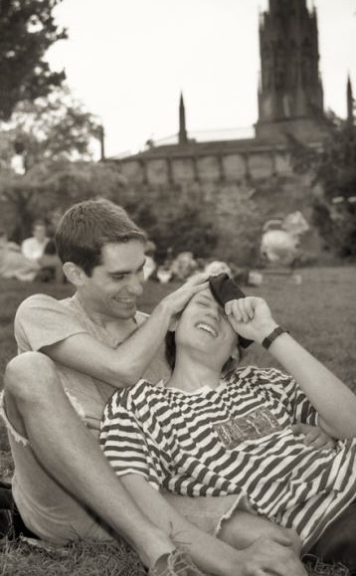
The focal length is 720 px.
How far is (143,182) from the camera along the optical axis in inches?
128

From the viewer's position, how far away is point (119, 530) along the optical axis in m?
2.42

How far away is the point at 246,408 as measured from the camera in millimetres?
2649

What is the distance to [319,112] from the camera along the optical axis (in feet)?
10.5

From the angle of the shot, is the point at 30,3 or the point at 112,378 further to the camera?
the point at 30,3

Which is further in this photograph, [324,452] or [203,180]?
[203,180]

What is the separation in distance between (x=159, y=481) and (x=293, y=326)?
1.14 metres

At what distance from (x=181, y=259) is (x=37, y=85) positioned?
1010mm

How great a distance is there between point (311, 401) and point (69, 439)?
33.6 inches

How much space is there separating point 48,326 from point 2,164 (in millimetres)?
1026

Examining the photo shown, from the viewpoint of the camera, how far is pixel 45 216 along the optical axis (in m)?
3.22

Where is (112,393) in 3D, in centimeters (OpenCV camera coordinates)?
(-24, 39, 265)

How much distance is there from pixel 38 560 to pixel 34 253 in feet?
4.17

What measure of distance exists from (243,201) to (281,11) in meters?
0.83

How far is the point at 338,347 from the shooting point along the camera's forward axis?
10.6 feet

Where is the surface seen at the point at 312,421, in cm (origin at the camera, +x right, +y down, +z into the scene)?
(50, 49, 271)

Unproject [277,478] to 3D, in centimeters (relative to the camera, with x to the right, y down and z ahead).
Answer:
(34, 64, 247)

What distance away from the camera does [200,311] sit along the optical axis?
267 cm

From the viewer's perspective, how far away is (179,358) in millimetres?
2696

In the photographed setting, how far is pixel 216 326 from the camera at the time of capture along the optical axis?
266 cm

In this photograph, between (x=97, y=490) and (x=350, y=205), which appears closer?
(x=97, y=490)
